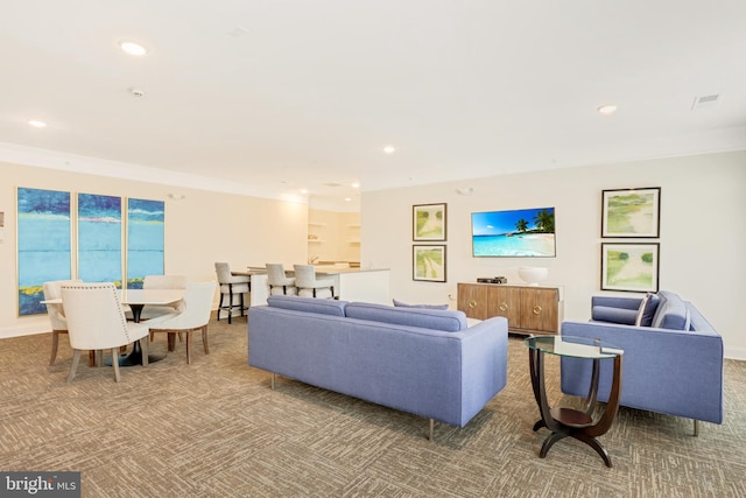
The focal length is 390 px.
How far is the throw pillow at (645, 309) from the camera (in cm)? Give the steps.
Edge pixels: (654, 293), (641, 326)
True size ≈ 29.9 cm
Size in the image = √((654 − 641)² + (326 − 293)²) = 35 px
Depth = focal length × true size / size in the image = 390 × 29.9 / 35 = 333.2 cm
